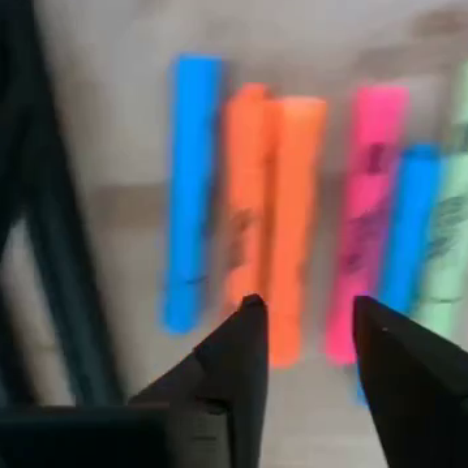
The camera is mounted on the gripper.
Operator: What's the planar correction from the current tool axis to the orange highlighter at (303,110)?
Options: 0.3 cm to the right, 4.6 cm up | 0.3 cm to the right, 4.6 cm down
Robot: 0.3 cm to the right, 4.6 cm up
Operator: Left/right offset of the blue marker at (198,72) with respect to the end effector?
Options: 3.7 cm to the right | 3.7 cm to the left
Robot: 3.7 cm to the left
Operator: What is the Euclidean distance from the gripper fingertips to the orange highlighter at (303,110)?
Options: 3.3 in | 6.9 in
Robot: 3.3 in
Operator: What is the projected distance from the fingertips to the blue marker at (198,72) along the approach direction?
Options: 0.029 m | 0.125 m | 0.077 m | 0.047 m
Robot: 0.077 m
